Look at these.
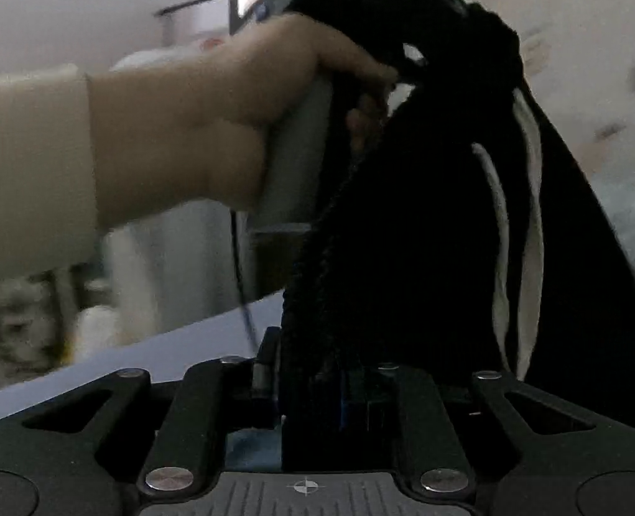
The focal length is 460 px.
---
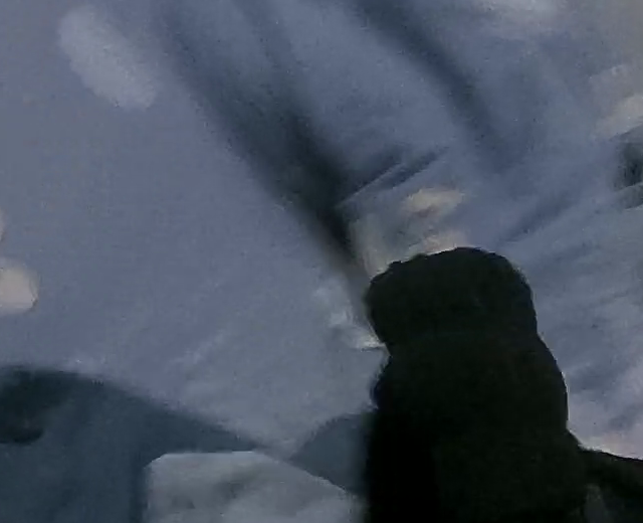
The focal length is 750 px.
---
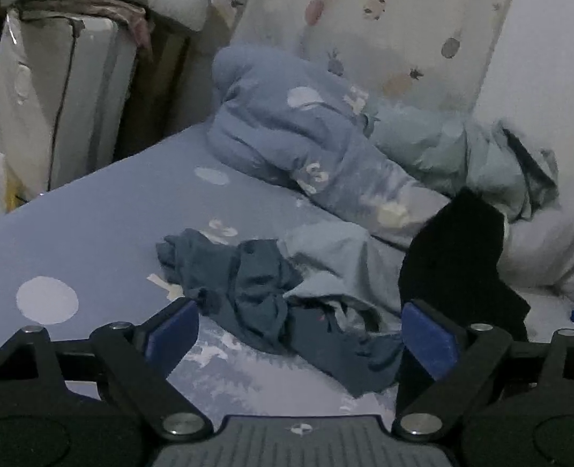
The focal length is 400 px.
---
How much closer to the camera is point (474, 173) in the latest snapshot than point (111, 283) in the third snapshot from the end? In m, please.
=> 0.34 m.
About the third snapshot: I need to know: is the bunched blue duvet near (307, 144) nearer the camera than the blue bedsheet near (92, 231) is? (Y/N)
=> N.
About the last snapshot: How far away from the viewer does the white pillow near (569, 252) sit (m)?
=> 1.03 m.
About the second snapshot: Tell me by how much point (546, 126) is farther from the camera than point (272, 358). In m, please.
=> 0.14 m.
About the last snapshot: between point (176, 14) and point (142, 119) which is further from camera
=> Point (142, 119).
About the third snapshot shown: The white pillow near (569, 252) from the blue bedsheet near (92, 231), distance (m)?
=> 1.28 m.
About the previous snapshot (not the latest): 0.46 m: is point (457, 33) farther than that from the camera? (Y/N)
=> Y.
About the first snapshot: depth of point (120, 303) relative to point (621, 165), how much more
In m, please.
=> 0.29 m.
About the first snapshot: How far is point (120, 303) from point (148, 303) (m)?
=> 0.18 m.
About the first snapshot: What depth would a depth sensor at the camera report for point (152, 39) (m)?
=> 1.82 m.
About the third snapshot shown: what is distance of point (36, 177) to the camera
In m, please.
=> 1.01 m.
